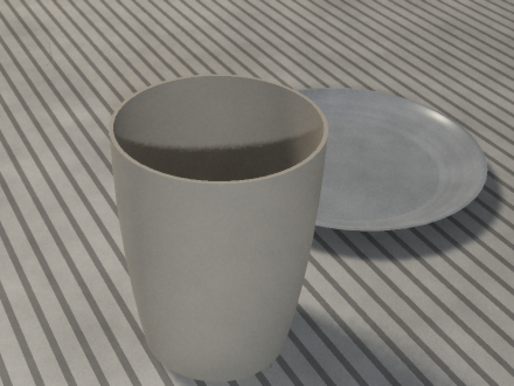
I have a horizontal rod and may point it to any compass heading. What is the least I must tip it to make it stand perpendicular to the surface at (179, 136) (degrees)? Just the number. 2
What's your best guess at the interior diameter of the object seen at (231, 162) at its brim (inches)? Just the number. 3.2
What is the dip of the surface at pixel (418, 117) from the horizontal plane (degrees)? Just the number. 28
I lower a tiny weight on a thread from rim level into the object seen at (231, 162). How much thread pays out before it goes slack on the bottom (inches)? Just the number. 4.1
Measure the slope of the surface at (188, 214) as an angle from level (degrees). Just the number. 89
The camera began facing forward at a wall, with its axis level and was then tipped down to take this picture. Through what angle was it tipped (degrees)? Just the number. 34
